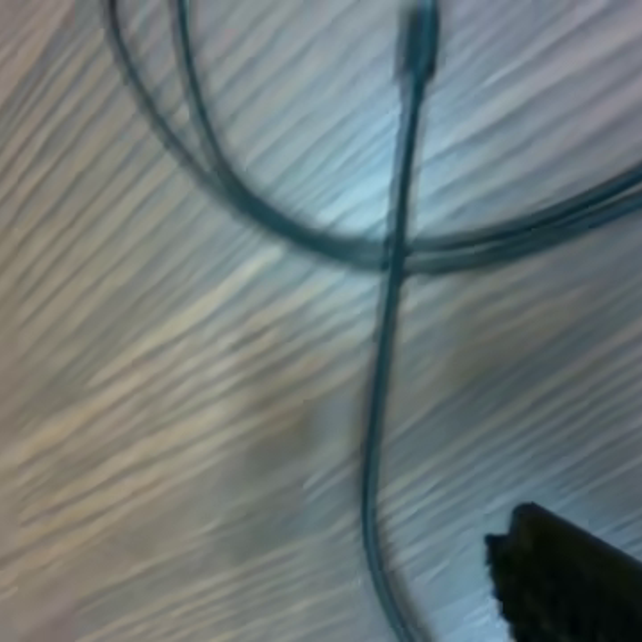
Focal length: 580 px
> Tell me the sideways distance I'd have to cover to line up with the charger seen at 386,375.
0.048 m to the right
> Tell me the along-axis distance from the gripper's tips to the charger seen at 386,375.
around 0.097 m
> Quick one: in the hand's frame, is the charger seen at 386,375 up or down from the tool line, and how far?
0.027 m down
